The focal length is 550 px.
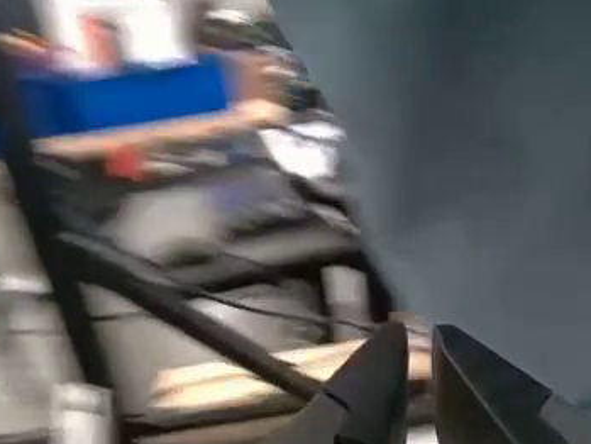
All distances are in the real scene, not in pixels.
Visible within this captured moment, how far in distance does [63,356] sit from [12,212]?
133 millimetres

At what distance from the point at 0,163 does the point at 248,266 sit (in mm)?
468

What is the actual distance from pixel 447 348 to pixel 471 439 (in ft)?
0.05

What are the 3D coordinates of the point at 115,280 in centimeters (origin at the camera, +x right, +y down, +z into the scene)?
(-14.7, 5.0, 47.7)

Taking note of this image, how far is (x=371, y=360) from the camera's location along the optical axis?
84mm

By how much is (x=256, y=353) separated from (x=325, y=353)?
208 millimetres

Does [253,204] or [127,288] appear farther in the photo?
[253,204]

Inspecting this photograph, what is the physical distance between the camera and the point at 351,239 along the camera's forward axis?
2.945ft

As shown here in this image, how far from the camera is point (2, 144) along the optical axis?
1.418 ft

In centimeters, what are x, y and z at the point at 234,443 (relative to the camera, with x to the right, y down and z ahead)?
(-5.8, 21.4, 53.1)

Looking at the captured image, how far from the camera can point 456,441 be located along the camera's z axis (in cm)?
8.6

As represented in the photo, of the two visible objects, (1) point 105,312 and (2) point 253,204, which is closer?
(1) point 105,312

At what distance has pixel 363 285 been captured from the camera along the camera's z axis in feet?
2.97

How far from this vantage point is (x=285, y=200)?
3.381ft

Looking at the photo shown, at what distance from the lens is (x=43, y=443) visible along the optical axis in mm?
578

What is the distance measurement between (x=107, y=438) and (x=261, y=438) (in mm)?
139

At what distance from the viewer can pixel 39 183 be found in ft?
1.46

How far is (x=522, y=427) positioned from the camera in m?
0.06

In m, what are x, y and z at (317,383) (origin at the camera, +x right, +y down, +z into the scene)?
(0.022, 0.152, 0.511)

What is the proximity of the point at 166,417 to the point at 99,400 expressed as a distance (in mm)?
92
